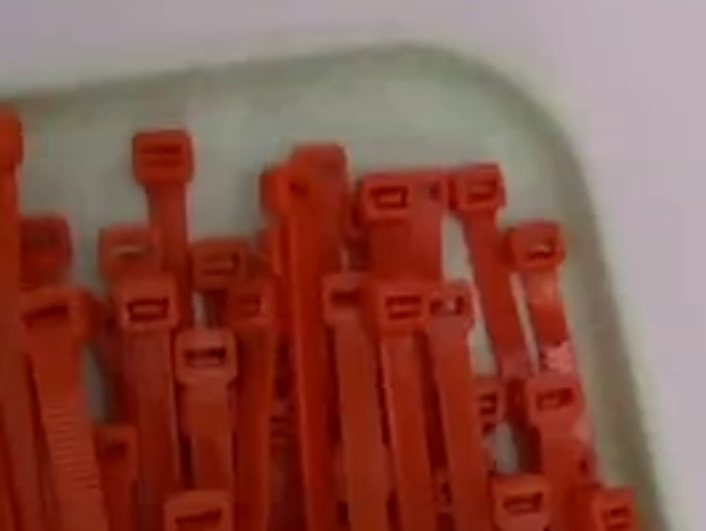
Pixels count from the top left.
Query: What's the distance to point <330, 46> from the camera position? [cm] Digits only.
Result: 17.4
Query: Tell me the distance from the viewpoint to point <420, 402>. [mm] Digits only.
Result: 168
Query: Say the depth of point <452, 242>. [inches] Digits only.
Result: 7.0
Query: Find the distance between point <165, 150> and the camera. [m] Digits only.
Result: 0.172
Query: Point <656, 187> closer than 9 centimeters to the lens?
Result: no
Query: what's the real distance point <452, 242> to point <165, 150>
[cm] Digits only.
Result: 5.0
